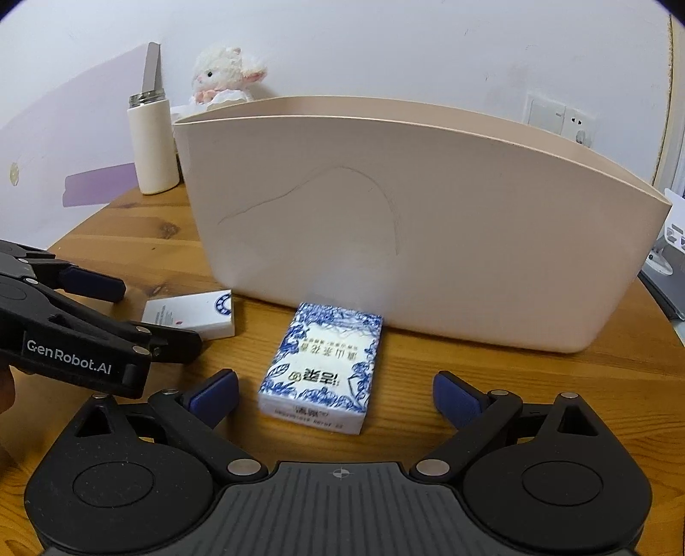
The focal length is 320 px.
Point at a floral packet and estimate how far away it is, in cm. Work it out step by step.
Pixel: (321, 364)
Opposite edges: (275, 356), (373, 377)
Apparent size = sqrt((373 - 275)**2 + (377 - 356)**2) = 100 px
Real size ~ 4.5 cm
Depth = focal length * real size / apparent size = 320 * 4.5 / 100 = 14.4 cm
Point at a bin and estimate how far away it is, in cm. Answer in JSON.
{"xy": [411, 223], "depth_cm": 13.0}
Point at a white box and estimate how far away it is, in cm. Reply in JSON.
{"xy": [193, 314], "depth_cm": 17.3}
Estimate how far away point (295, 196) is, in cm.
13.6
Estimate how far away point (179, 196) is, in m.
0.370
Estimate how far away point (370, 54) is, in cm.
45.9
